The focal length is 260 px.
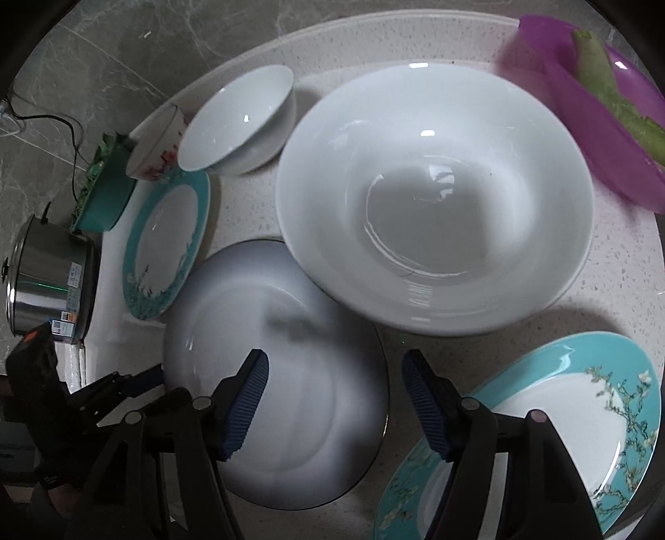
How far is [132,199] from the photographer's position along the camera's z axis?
325mm

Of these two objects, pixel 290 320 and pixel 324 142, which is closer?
pixel 324 142

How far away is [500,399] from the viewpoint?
96 mm

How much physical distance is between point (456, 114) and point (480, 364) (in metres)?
0.159

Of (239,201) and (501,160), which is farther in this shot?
(239,201)

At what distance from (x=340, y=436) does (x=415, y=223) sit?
140mm

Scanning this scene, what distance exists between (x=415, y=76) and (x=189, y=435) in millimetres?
210

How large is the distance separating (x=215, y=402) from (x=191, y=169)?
16.9 centimetres

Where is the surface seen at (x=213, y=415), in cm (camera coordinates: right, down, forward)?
(-3.9, 4.1, 6.8)

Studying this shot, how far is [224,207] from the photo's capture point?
21.6 cm

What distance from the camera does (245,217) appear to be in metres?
0.203

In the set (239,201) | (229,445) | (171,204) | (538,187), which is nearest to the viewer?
(229,445)

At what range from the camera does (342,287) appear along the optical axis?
0.097m

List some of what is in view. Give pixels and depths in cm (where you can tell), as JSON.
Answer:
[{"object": "large white bowl", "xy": [432, 199], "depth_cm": 15.0}, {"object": "green container", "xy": [106, 195]}, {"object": "grey plate", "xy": [298, 388], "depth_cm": 15.8}, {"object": "steel pot", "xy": [50, 273]}, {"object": "purple bowl", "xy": [582, 124]}]

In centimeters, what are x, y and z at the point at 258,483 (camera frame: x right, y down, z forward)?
(-5.6, 14.7, 14.4)

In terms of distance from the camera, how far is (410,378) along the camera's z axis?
95 mm

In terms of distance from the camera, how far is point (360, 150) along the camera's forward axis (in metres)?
0.150

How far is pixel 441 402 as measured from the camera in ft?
0.233
